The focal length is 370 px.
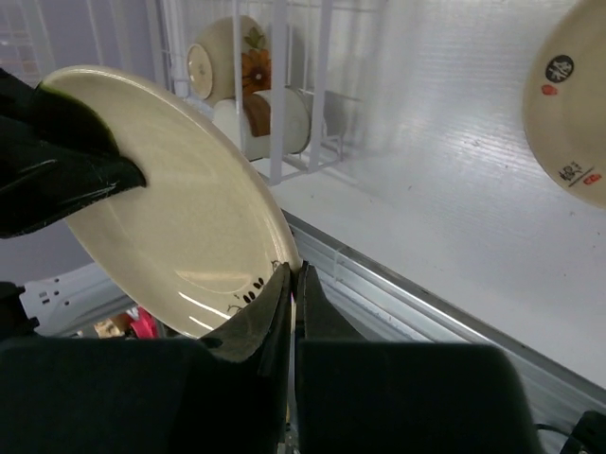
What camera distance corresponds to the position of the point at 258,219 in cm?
15.6

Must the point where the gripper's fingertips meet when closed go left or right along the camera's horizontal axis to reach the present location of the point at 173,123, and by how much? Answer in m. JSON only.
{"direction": "left", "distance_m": 0.046}

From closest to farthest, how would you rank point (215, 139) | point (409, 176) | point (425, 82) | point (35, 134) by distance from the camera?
1. point (215, 139)
2. point (35, 134)
3. point (425, 82)
4. point (409, 176)

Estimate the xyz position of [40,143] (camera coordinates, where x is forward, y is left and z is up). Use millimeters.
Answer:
(165, 121, 37)

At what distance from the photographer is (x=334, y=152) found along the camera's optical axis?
45.8cm

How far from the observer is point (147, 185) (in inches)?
7.14

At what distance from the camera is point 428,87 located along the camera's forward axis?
0.341 meters

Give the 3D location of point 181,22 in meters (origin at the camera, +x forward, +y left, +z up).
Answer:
(0.632, 0.222, 0.349)

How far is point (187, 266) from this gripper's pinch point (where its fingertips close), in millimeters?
85

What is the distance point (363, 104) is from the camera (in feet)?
1.320

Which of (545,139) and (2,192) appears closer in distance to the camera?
(2,192)

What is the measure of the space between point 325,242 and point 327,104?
0.620 feet

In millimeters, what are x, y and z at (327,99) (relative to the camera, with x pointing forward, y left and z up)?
(440, -20, 149)

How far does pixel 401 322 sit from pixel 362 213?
0.144 m

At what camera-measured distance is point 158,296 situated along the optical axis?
0.222 meters

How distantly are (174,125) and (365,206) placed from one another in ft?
1.083

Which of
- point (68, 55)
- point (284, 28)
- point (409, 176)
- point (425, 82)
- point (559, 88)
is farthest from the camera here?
point (68, 55)

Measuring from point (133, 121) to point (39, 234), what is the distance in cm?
67.2

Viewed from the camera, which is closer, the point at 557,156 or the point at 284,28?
the point at 557,156

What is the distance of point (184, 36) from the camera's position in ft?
2.098

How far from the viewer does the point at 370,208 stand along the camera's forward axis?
44.4 centimetres

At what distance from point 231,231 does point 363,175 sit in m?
0.288

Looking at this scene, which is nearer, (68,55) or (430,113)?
(430,113)

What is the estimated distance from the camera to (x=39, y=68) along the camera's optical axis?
16.53 inches

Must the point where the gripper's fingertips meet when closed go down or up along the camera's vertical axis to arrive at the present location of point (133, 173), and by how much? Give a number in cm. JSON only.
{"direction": "up", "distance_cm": 4.3}

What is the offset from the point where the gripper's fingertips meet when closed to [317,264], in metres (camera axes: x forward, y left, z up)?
(0.407, -0.016, -0.040)

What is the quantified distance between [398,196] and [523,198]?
128 mm
